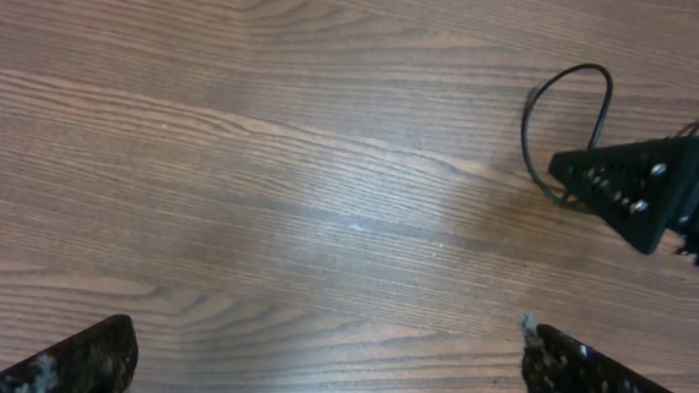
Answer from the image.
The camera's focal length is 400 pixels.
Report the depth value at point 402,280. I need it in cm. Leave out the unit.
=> 36.7
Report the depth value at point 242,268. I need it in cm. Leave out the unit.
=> 34.8
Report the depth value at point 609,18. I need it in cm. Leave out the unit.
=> 41.7
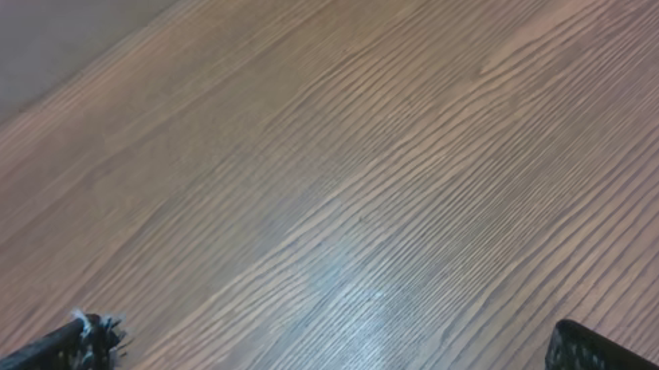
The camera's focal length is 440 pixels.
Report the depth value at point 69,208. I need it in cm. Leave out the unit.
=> 49.3
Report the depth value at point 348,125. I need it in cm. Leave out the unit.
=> 47.3
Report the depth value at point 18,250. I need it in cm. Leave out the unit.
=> 48.2
